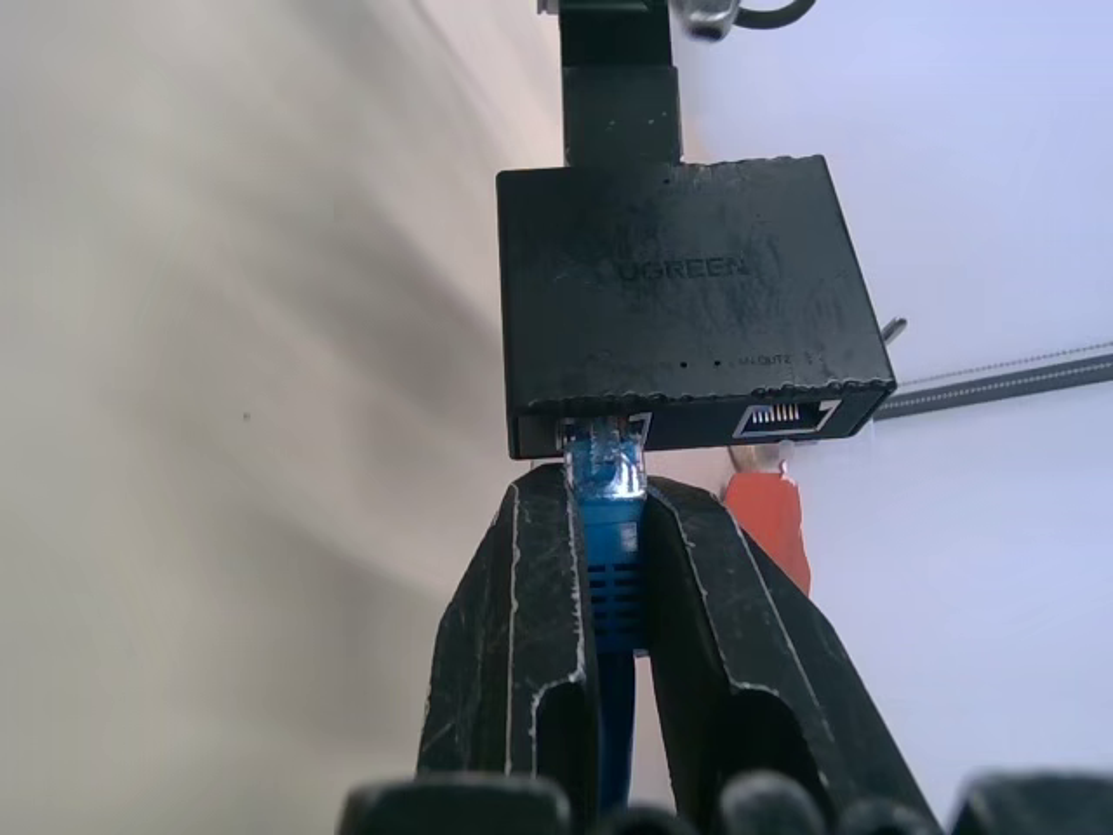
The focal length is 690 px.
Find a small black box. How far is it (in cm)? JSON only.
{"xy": [687, 303], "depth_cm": 10.4}
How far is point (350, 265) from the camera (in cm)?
22.1
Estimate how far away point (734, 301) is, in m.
0.10
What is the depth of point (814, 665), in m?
0.06
